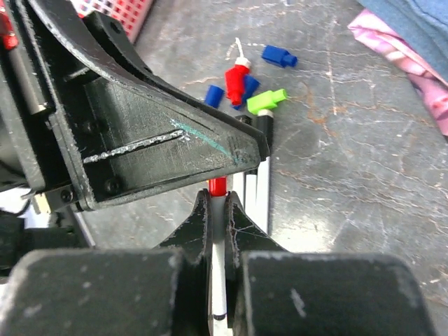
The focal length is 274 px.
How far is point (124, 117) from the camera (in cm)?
12.8
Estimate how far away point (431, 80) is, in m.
0.166
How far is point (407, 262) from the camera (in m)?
0.167
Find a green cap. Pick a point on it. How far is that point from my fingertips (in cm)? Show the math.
Where the fingertips would meet: pixel (220, 199), depth ≈ 14.9 cm
Green cap: pixel (266, 101), depth ≈ 23.8 cm
Ahead = object depth - fingertip depth = 23.8 - 14.9 = 8.9 cm
Right of the fingertips ≈ 3.9 cm
Down from the fingertips ≈ -7.5 cm
Total distance = √(ahead² + right² + down²) = √(8.9² + 3.9² + (-7.5)²) = 12.3 cm
